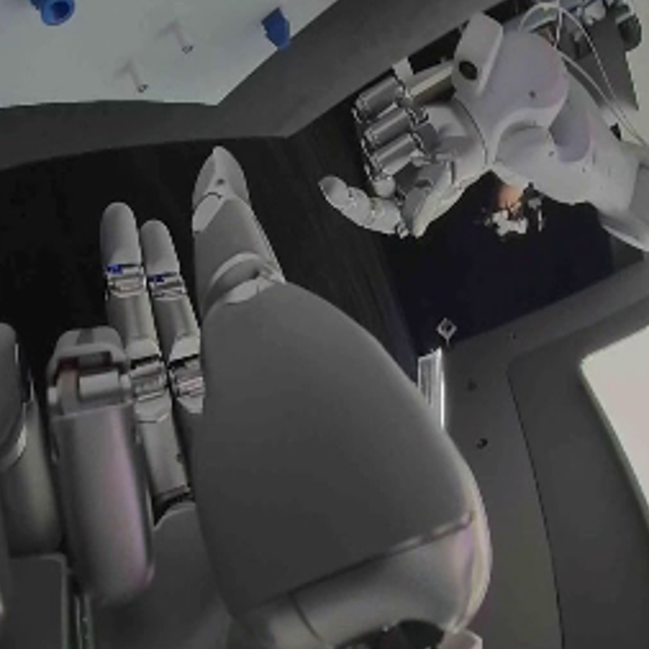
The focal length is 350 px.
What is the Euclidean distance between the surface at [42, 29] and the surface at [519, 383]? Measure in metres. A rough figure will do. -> Around 2.96 metres, point to point.
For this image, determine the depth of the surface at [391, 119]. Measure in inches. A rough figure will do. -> 11 inches.
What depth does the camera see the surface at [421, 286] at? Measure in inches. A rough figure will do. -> I'd estimate 133 inches.
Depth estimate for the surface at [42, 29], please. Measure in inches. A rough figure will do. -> 4 inches from the camera.
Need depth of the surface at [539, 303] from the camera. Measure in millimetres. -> It's roughly 2970 millimetres from the lens.
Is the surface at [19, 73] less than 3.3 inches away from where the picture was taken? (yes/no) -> No.
